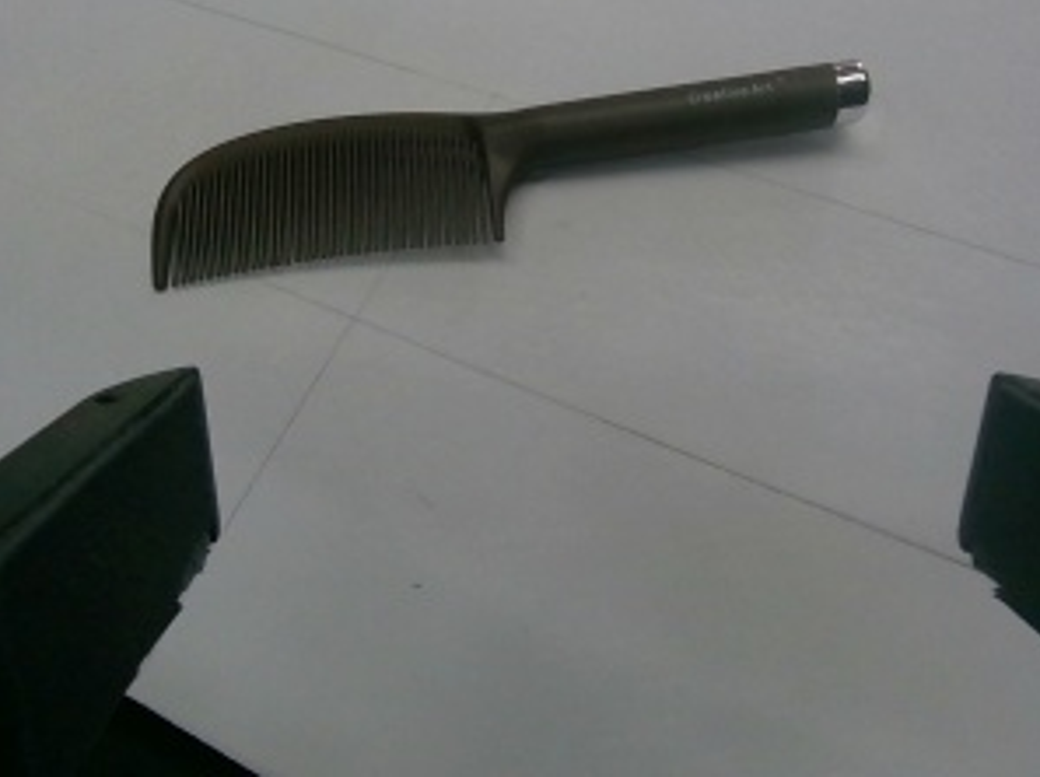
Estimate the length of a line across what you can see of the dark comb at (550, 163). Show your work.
Physical size ≈ 20.7 cm
Opposite edges: (157, 215), (823, 127)
Apparent size = √((823 − 157)² + (215 − 127)²) = 672 px
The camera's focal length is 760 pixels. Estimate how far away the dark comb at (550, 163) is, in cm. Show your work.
Distance = focal length × physical size / apparent size = 760 × 20.7 / 672 = 23.4 cm
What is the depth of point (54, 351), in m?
0.220
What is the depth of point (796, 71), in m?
0.227
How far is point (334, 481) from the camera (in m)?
0.199
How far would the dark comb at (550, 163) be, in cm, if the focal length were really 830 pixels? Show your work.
Distance = focal length × physical size / apparent size = 830 × 20.7 / 672 = 25.6 cm
